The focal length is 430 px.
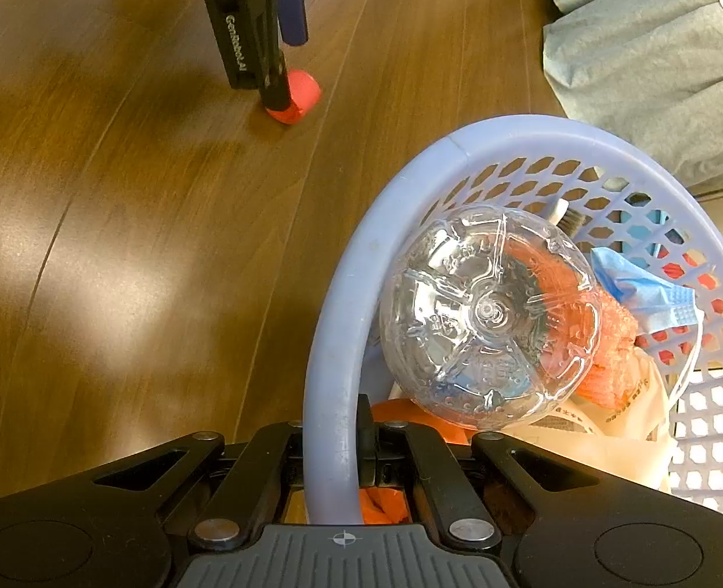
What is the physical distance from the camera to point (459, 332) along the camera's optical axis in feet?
0.522

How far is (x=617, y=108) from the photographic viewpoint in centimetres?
66.3

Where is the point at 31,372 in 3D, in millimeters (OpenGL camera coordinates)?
(-182, -41, -197)

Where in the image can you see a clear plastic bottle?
[484, 317]

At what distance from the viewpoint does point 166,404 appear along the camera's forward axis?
0.784 feet

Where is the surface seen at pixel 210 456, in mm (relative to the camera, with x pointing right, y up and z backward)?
(-31, -33, -84)

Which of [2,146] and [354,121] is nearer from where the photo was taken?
[2,146]

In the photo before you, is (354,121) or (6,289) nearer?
(6,289)

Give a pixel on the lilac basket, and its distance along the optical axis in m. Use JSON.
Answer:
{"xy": [338, 339], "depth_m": 0.104}

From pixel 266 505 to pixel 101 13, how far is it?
1.161ft

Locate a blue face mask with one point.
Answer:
[646, 294]

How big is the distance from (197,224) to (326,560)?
0.830 feet

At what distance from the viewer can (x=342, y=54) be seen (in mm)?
372

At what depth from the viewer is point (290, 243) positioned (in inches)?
12.10

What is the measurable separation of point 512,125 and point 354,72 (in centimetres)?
28.3

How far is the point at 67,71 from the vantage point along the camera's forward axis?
9.14 inches

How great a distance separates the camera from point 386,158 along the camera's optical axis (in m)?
0.372

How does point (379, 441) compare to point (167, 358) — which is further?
point (167, 358)

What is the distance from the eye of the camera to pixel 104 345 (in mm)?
225

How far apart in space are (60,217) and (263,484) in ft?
0.762
